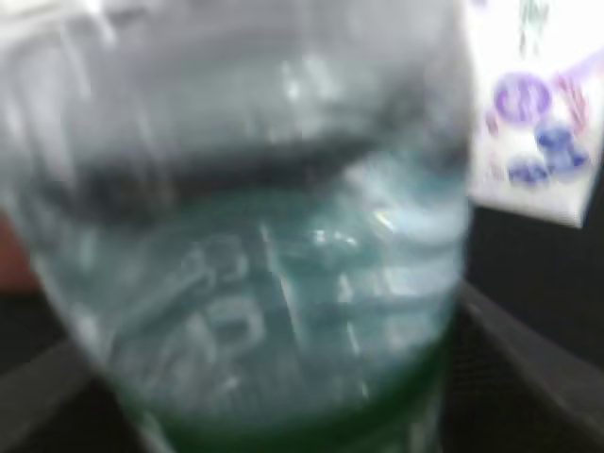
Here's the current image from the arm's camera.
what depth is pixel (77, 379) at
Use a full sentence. Along the camera's viewing axis, pixel (77, 379) is 7.1cm out.
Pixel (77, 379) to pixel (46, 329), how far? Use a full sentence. As the crow flies, pixel (77, 379) to pixel (46, 329) is 9.9cm.
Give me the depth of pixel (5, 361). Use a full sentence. From where the picture was taken, pixel (5, 361) is about 14.6cm away.
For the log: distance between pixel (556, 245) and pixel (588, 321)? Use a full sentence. As the crow flies, pixel (556, 245) to pixel (588, 321) is 2.8cm.
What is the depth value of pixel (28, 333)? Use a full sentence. The depth of pixel (28, 333) is 15.5cm.
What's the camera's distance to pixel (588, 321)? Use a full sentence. The range from the camera to pixel (588, 321) is 12.3cm.
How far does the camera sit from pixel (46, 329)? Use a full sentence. Pixel (46, 329) has a depth from the camera of 15.5cm.
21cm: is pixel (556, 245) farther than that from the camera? No.
